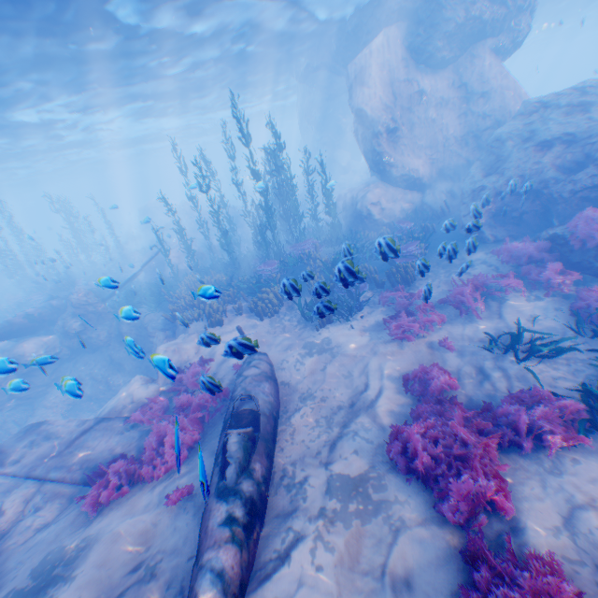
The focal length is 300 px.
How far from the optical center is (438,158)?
54.7ft

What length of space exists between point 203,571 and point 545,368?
25.6ft

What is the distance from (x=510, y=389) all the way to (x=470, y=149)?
14.8 meters

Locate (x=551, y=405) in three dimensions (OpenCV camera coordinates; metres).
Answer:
(4.67, 1.96, 5.52)

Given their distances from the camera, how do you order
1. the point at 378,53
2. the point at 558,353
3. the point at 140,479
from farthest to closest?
the point at 378,53
the point at 558,353
the point at 140,479

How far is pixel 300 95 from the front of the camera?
31.3 metres

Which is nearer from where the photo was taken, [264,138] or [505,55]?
[505,55]

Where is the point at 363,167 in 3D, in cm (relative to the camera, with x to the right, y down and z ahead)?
(688, -1391, 3169)

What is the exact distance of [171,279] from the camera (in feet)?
67.9

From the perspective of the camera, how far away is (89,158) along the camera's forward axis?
133 ft

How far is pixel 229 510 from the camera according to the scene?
14.6 feet

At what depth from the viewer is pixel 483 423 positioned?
546 centimetres

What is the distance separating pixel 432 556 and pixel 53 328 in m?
20.6

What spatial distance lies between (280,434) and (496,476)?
4171mm

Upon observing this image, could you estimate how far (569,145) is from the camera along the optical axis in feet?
37.3

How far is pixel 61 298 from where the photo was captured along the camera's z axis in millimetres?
18203

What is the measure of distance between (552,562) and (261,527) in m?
3.77

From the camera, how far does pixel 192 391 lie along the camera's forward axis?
8797 mm

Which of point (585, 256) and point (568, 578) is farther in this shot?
point (585, 256)

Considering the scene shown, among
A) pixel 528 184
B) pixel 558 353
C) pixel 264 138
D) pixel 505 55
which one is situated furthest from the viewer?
pixel 264 138

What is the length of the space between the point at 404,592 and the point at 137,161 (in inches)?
2626

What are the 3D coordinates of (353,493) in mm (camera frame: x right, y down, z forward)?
(912, 3250, 4988)

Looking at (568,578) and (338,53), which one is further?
(338,53)
